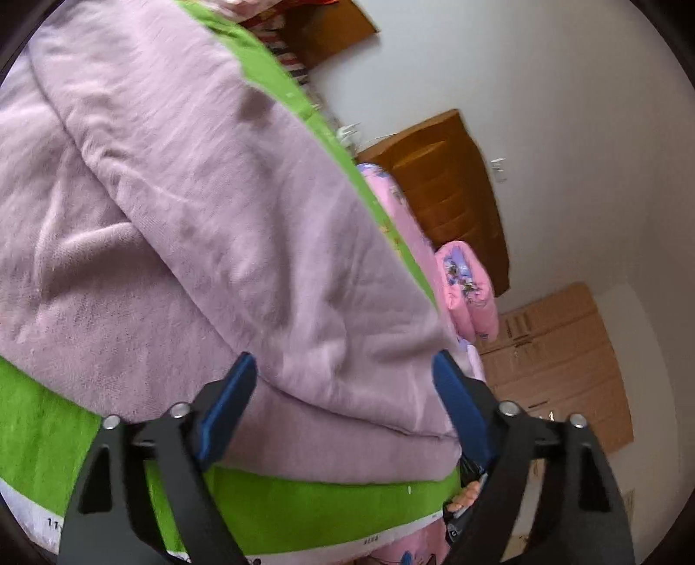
How far off is the wardrobe seen at (560,370) from the green cloth seen at (303,499)? Reply in plain English.
=> 9.1 feet or so.
Let me know the depth of the surface at (262,397). Reply in plain English.
=> Roughly 0.5 feet.
Distance, the surface at (428,188) to the surface at (531,246)? Reply in plain English.
=> About 4.1 feet.
Which would the camera see as farther away: the surface at (428,188) or the wardrobe seen at (560,370)? Reply in plain English.
=> The wardrobe seen at (560,370), I'd say.
Camera-to-green cloth seen at (303,499) range? Reply in plain English.
=> Roughly 0.5 feet from the viewpoint.
What's the distance between the surface at (314,418) and the surface at (566,324)? Reply in plain English.
=> roughly 9.7 feet
For the surface at (395,138) and the surface at (314,418), how much farther from the camera is the first? Reply in plain English.
=> Approximately 3.9 feet.
Is the surface at (531,246) in excess of 4.7 feet from the lens?
=> Yes
